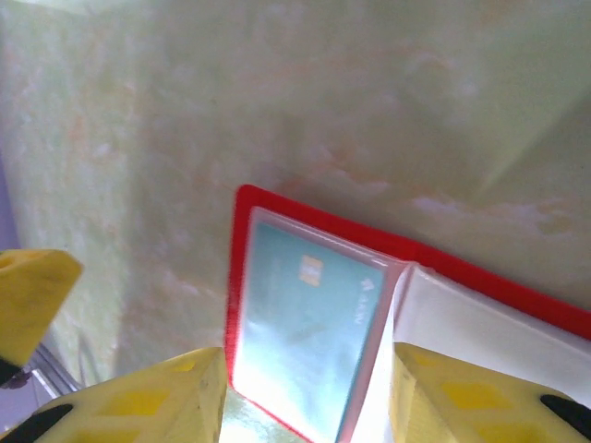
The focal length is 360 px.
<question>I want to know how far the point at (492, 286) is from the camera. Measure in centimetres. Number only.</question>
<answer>10.2</answer>
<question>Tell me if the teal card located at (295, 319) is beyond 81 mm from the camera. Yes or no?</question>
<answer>yes</answer>
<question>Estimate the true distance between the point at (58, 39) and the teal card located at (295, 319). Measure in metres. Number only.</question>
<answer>0.275</answer>
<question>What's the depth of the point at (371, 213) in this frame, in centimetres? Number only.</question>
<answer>12.5</answer>
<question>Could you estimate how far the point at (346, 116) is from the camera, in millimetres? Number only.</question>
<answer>123</answer>
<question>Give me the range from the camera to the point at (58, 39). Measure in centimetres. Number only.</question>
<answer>26.3</answer>
